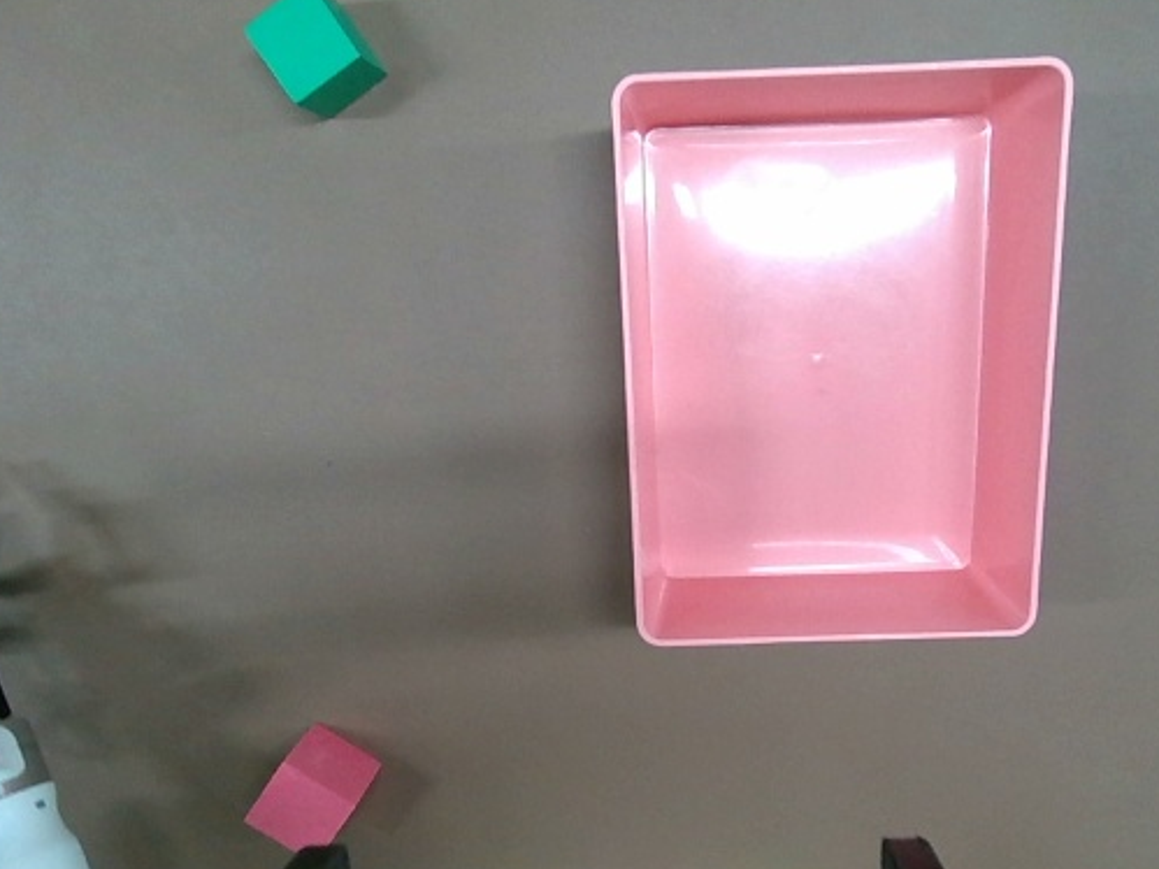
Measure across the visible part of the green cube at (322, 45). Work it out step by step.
Actual size ≈ 5.4 cm
Opposite edges: (277, 80), (351, 24)
Size in pixels = √((351 − 277)² + (80 − 24)²) = 93 px
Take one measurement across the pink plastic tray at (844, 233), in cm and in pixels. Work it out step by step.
Actual size ≈ 32.4 cm
Opposite edges: (840, 69), (864, 638)
Size in pixels = √((864 − 840)² + (638 − 69)²) = 570 px
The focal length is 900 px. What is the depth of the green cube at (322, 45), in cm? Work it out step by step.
Distance from the camera = focal length × actual size / size in pixels = 900 × 5.4 / 93 = 52.3 cm
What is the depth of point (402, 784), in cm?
69.4
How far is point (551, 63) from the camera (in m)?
0.556
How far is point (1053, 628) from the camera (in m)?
0.650
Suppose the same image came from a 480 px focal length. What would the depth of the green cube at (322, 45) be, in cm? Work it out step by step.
Distance from the camera = focal length × actual size / size in pixels = 480 × 5.4 / 93 = 27.9 cm
